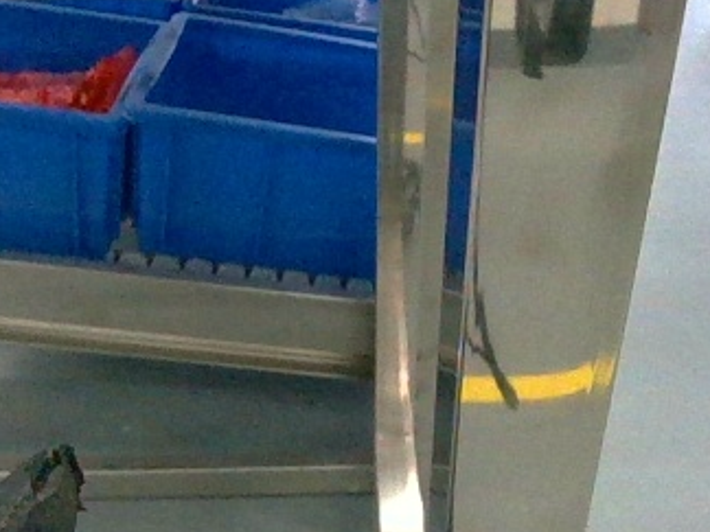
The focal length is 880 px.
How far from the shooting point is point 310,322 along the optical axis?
37.04 inches

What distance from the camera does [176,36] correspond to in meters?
1.064

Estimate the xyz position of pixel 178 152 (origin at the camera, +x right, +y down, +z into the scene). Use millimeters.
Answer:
(-179, -115, 886)

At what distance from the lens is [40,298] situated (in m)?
0.912

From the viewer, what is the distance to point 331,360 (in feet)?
3.171

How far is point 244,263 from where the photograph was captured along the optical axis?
0.968 m

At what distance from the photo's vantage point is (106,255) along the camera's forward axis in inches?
37.37

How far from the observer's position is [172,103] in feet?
3.325

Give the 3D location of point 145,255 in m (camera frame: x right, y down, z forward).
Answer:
(-0.228, -0.011, 0.953)

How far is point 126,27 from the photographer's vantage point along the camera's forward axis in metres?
1.132

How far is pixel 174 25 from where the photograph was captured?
1106 mm

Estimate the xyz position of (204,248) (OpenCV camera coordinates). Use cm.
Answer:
(-16.4, -1.8, 95.4)
